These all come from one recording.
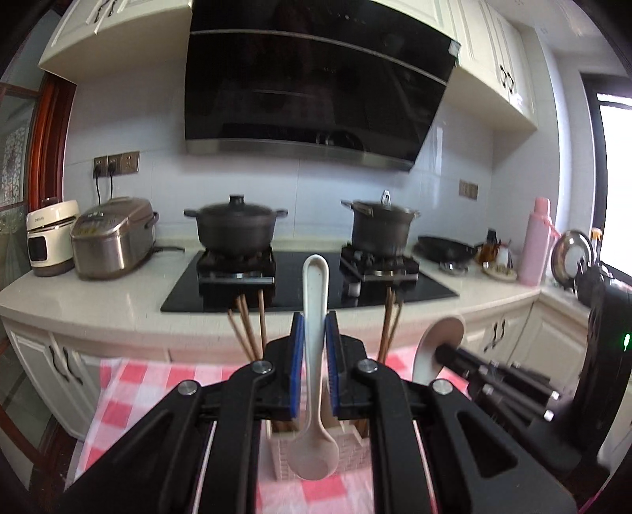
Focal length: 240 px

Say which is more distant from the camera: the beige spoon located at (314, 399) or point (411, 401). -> Probably the beige spoon located at (314, 399).
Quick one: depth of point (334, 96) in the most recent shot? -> Approximately 67.8 cm.
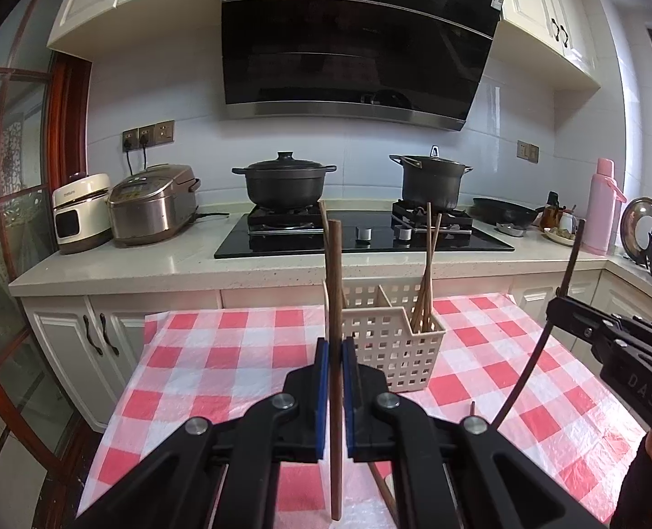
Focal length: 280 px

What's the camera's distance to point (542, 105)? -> Approximately 100.5 cm.
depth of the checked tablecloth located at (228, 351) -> That's 44.3 cm.
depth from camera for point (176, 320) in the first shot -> 42.4 cm or so.
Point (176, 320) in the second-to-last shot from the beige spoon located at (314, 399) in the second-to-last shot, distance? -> I'd say 42.3 cm.
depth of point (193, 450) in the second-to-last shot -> Roughly 4.7 cm from the viewpoint.
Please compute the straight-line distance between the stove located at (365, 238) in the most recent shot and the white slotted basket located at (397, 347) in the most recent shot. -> It's about 37.5 cm.
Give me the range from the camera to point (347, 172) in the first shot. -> 98.5 cm from the camera.
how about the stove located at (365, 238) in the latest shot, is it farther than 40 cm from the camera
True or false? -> True
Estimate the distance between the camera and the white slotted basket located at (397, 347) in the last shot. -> Depth: 31.9 cm.
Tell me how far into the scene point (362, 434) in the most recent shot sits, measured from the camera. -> It's about 6.6 cm away.
